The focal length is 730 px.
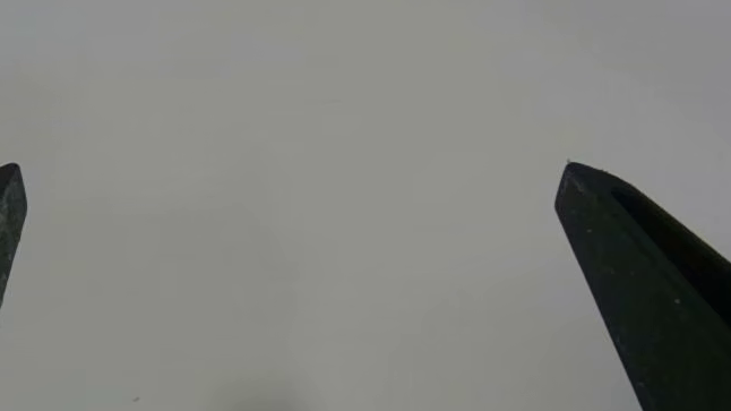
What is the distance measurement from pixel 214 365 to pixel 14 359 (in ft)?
0.234

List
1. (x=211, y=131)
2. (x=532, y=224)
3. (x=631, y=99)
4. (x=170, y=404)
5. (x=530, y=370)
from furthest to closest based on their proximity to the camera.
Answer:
(x=631, y=99) > (x=211, y=131) > (x=532, y=224) > (x=530, y=370) > (x=170, y=404)

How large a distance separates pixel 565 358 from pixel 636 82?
0.187 metres

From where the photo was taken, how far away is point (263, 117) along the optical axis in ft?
1.162

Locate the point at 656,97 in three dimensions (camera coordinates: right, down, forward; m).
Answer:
(0.140, -0.053, 0.389)

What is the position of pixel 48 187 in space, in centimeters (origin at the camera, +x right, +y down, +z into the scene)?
(-14.0, -0.8, 30.5)

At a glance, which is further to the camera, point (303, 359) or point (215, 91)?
point (215, 91)

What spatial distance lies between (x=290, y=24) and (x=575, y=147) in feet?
0.560

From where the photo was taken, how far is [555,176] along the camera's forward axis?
338mm

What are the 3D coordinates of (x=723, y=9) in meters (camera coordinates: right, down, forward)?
(0.201, -0.112, 0.459)

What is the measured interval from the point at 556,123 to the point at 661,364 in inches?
10.78

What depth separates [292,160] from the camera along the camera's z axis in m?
0.331

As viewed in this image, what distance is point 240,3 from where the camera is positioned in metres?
0.434

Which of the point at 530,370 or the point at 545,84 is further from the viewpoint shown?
the point at 545,84

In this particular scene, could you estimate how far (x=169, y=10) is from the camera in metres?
0.425

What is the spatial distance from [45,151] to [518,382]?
226 millimetres

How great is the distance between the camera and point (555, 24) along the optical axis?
17.22 inches

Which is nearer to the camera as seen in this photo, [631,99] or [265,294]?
[265,294]

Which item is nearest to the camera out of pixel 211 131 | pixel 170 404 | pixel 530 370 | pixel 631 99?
pixel 170 404

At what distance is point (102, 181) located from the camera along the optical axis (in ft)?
1.018

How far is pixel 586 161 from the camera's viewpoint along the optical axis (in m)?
0.348

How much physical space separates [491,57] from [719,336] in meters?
0.330

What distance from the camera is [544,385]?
259 millimetres
